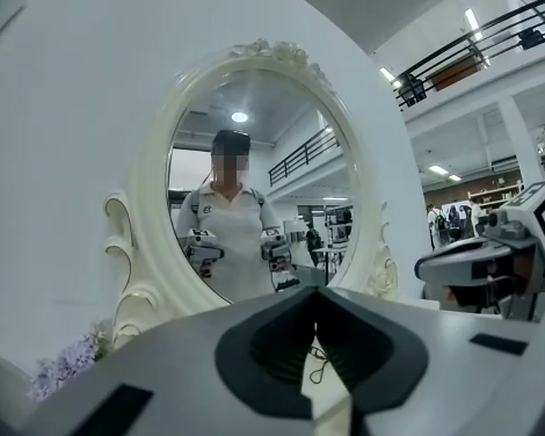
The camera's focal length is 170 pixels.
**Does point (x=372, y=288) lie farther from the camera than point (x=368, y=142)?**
no

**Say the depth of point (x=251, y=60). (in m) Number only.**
0.311

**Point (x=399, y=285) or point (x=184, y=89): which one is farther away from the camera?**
point (x=399, y=285)

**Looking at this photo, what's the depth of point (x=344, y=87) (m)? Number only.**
0.462

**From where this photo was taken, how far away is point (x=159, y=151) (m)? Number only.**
0.240

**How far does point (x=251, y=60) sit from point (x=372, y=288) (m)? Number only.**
0.627

